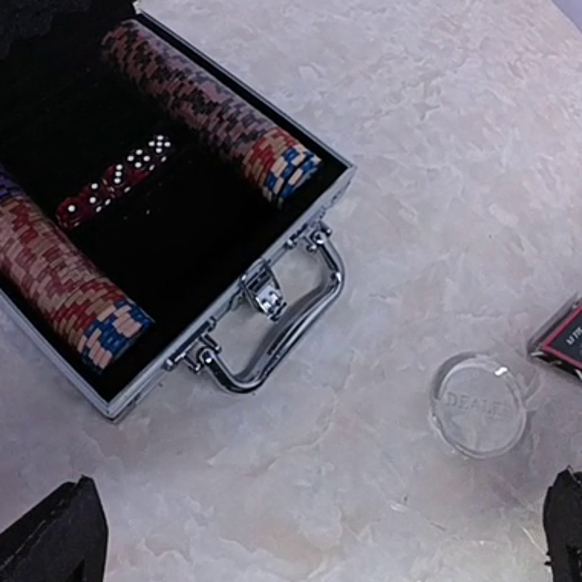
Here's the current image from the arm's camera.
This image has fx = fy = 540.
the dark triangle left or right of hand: right
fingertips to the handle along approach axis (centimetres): 19
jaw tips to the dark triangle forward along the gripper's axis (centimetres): 21
